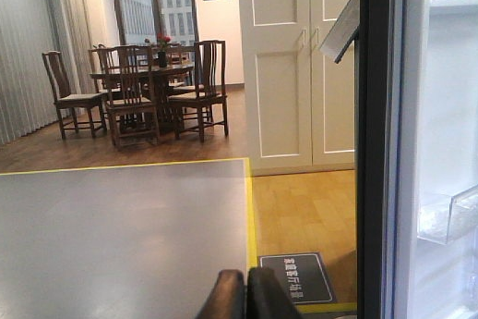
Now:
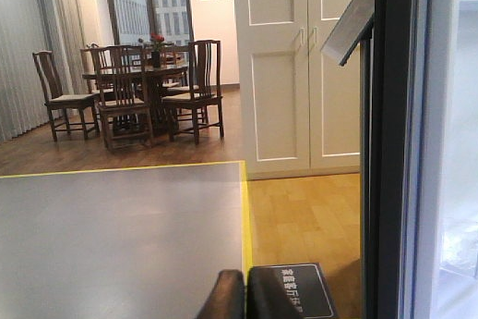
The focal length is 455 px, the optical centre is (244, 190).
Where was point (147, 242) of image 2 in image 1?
[155, 234]
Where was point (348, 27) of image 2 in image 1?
[343, 28]
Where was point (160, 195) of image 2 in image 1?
[166, 190]
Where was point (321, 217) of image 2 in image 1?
[322, 211]
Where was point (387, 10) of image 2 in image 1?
[369, 15]
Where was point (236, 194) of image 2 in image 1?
[241, 189]
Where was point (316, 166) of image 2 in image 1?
[317, 163]
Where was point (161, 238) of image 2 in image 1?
[168, 230]
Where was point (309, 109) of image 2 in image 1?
[311, 107]
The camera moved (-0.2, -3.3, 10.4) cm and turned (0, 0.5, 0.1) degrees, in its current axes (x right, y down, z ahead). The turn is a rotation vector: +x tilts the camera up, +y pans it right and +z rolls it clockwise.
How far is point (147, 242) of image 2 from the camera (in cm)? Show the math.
In image 1: (155, 234)
Lens distortion: small
With the camera's turn undone = (155, 234) rotated by (0, -0.5, -0.1) degrees = (151, 234)
Parallax in y = 234 - 242 = -8 px, too small to triangulate
Depth by eye ≈ 252.2 cm
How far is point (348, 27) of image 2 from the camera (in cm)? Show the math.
In image 1: (343, 28)
Lens distortion: small
With the camera's turn undone = (343, 28) rotated by (0, -0.5, -0.1) degrees = (339, 28)
Parallax in x = 339 - 348 = -9 px, too small to triangulate
Depth by eye ≈ 99.9 cm
